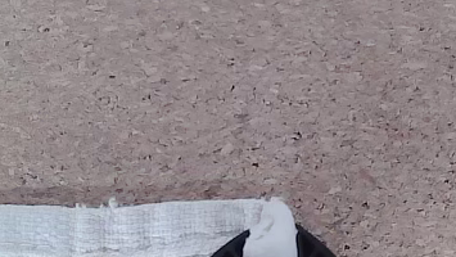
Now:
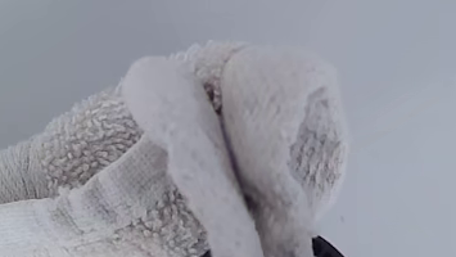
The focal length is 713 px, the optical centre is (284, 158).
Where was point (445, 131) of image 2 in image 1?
out of view
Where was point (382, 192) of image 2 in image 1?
out of view
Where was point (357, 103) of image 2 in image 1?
out of view
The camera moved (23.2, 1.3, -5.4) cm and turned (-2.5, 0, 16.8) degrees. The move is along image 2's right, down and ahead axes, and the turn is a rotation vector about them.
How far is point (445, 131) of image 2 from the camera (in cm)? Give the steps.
Same point in image 1: out of view, so can't triangulate
Depth ~ 19.1 cm
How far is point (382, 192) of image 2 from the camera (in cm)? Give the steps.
Same point in image 1: out of view, so can't triangulate
Depth ~ 19.2 cm
